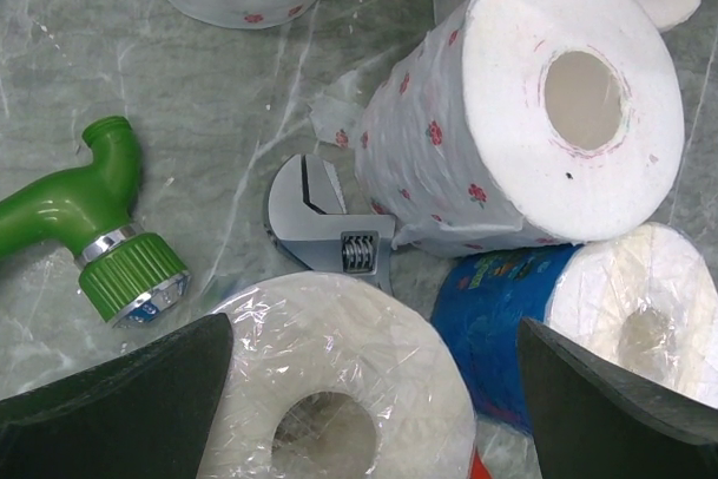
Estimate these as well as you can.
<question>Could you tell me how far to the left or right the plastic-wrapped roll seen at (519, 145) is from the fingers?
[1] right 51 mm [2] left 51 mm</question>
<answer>[1] right 51 mm</answer>
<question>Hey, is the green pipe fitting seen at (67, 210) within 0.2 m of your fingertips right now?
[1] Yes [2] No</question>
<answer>[1] Yes</answer>
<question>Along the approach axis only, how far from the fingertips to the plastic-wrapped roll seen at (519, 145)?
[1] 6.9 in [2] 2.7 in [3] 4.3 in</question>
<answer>[2] 2.7 in</answer>
